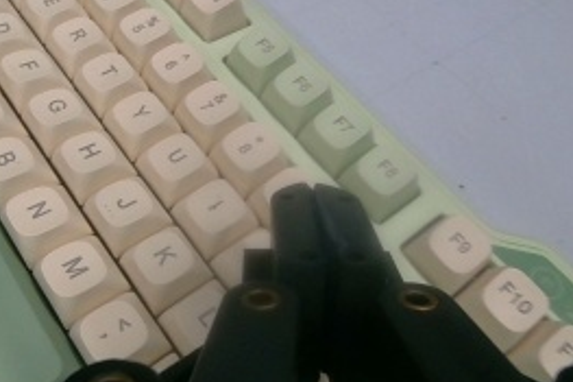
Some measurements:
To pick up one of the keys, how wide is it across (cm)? 1.7 cm
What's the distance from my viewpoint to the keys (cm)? 12.9 cm
